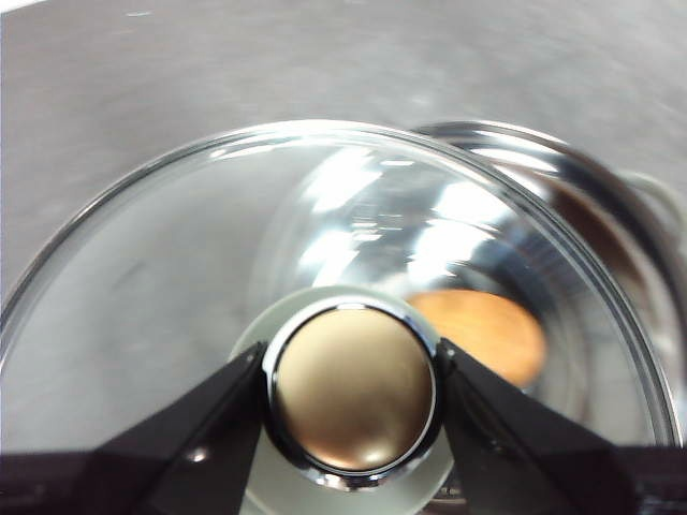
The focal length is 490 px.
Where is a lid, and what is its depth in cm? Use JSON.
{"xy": [140, 299], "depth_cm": 38.1}
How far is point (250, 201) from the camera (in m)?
0.40
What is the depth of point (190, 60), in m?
0.48
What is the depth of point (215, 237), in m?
0.40
